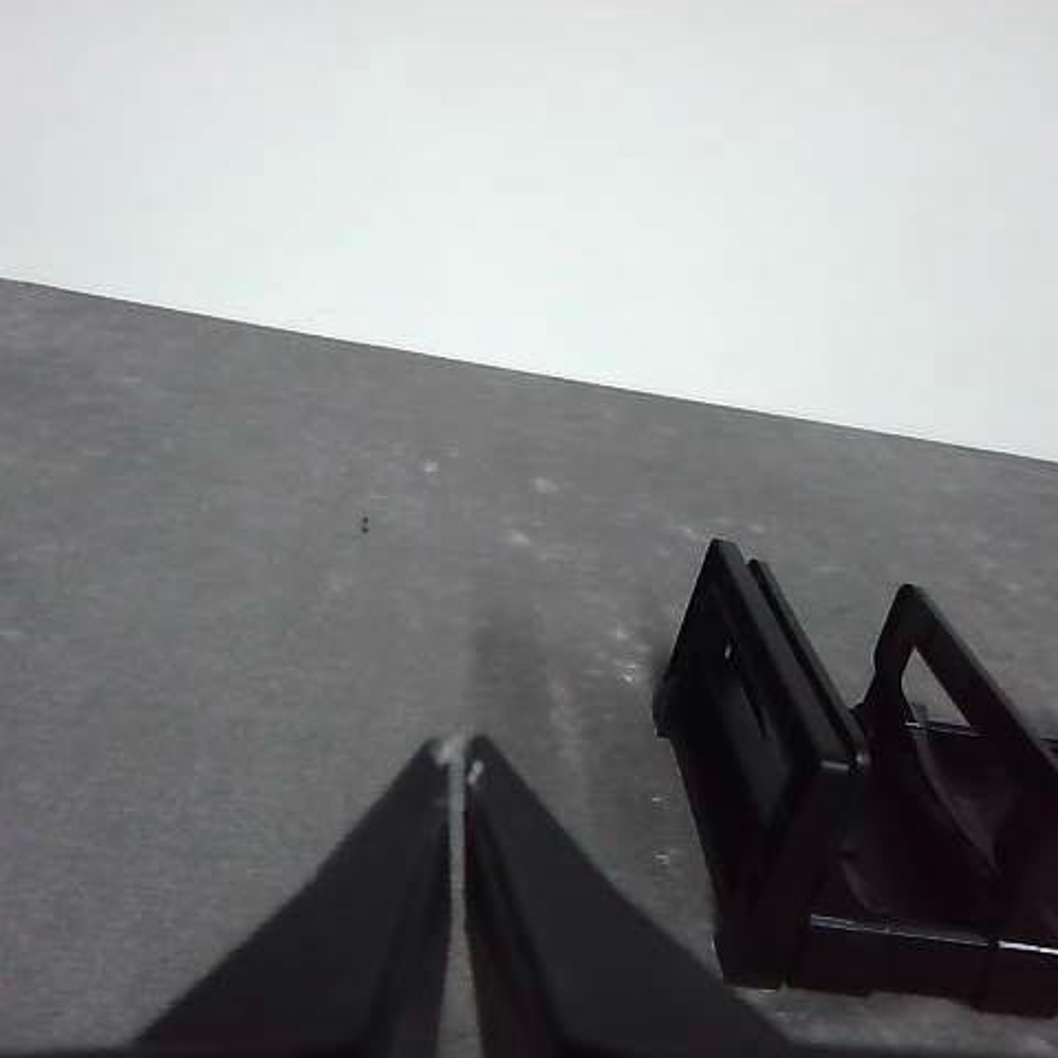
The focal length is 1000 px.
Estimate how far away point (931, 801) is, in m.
0.327
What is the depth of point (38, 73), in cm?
64.0
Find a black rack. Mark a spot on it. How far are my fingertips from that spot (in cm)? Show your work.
Where the fingertips would meet: pixel (465, 770), depth ≈ 12.3 cm
Black rack: pixel (898, 849), depth ≈ 33.0 cm
Ahead = object depth − fingertip depth = 33.0 − 12.3 = 20.7 cm
Right of the fingertips ≈ 14.4 cm
Down from the fingertips ≈ 7.5 cm
Total distance = √(ahead² + right² + down²) = √(20.7² + 14.4² + 7.5²) = 26.3 cm
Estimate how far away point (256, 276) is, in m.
0.698
